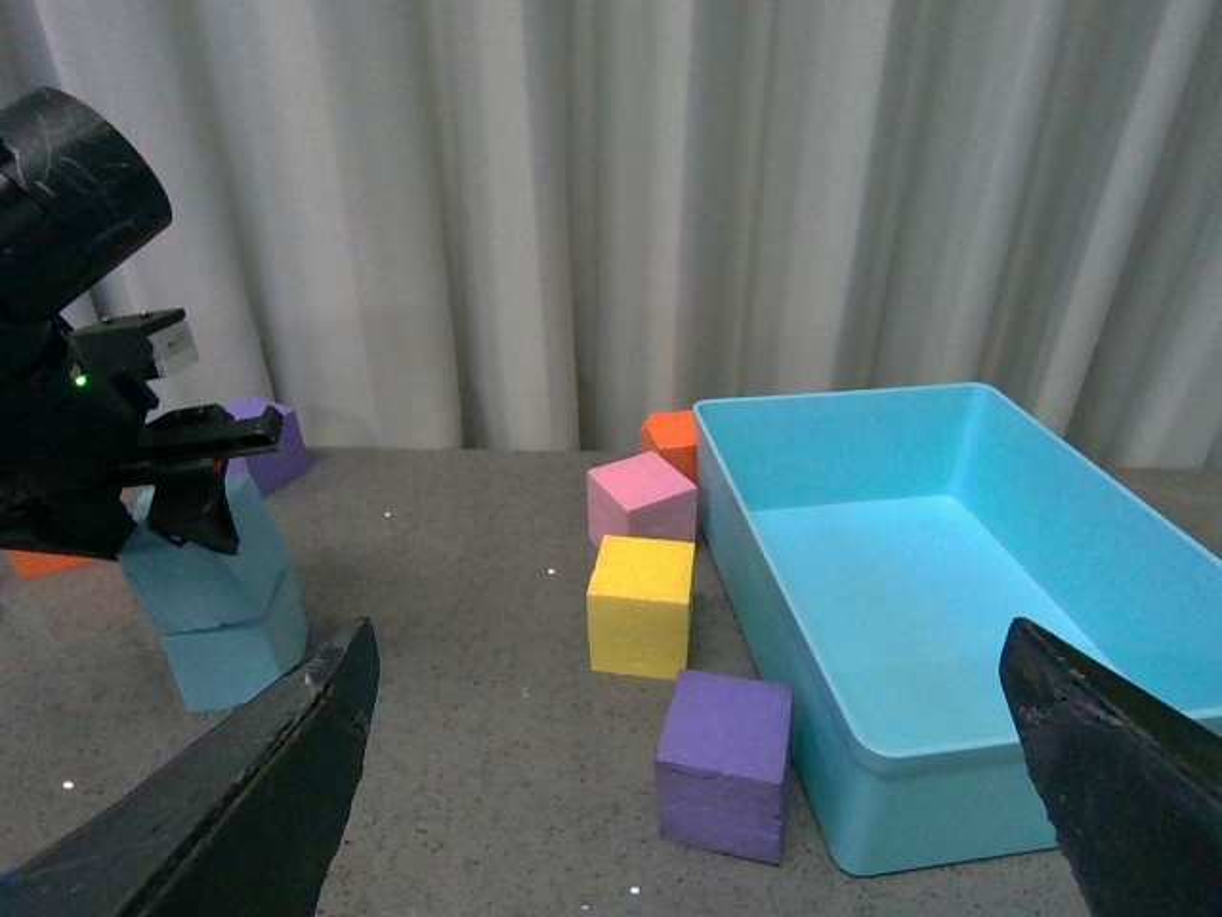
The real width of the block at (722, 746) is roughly 58 mm.
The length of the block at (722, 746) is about 83 mm.
